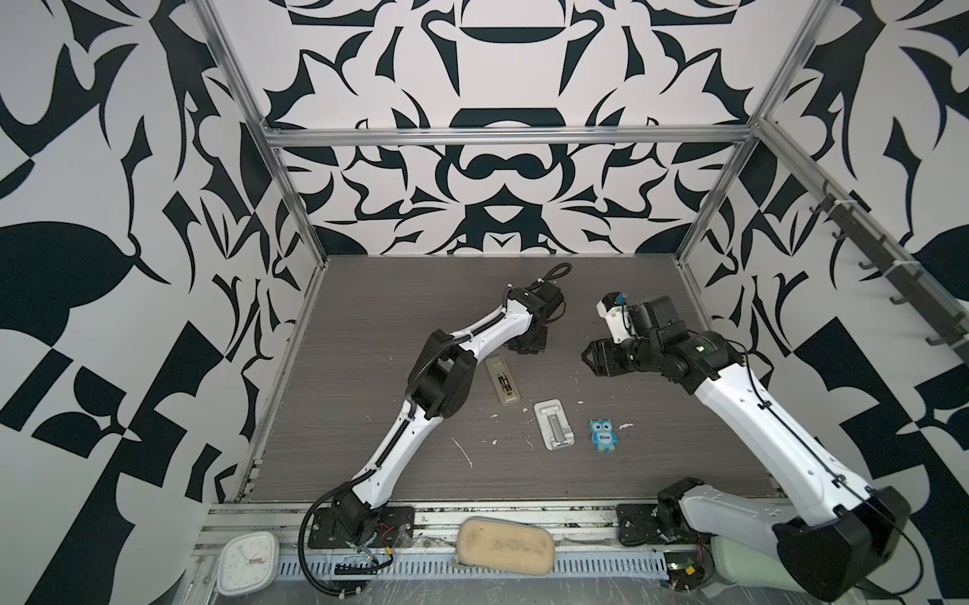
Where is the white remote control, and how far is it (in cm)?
(507, 391), 91.9 cm
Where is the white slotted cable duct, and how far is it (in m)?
(407, 564), 0.714 m
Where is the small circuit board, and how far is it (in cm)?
(681, 568), 71.9 cm
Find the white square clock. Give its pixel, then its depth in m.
(247, 564), 0.682 m
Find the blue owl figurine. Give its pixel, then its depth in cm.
(603, 436), 84.9 cm
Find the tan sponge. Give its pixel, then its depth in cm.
(483, 543), 69.7 cm
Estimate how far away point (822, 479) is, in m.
0.41
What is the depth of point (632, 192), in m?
1.10
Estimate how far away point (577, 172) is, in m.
1.06
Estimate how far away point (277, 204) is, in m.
1.05
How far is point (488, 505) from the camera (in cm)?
77.9
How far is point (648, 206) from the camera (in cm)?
114.1
